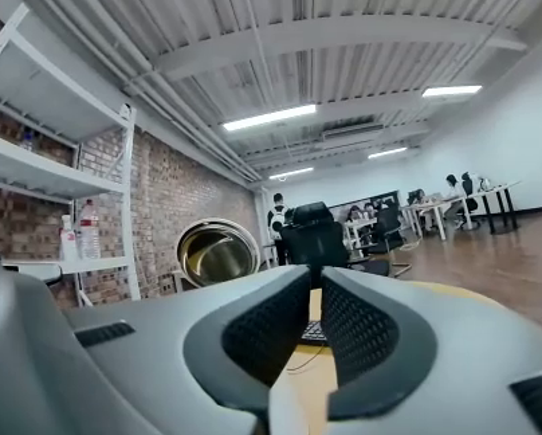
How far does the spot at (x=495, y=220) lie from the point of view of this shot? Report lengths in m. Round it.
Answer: About 2.5 metres from the camera.
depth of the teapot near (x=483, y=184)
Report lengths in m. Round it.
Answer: Depth: 2.0 metres.
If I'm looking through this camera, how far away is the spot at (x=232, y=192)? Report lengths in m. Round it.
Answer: Its depth is about 4.6 metres.
